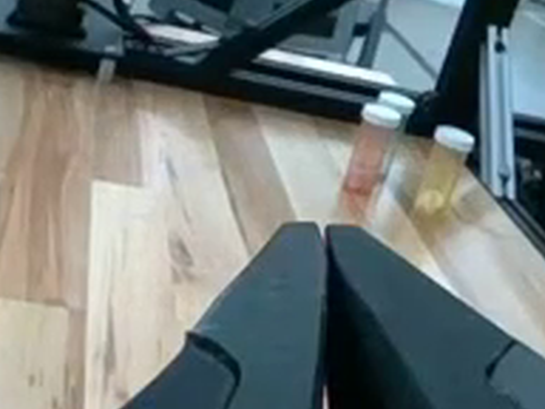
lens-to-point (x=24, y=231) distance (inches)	19
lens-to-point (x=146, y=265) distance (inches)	19
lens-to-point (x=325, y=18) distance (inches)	29
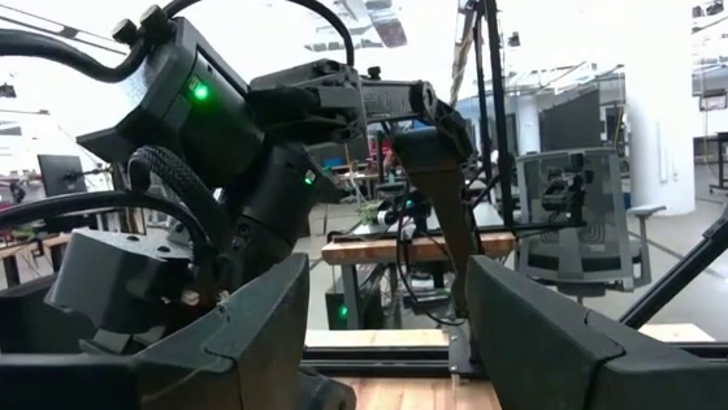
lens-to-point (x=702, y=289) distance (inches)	109
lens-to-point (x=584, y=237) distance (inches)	74
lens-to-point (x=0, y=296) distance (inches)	101
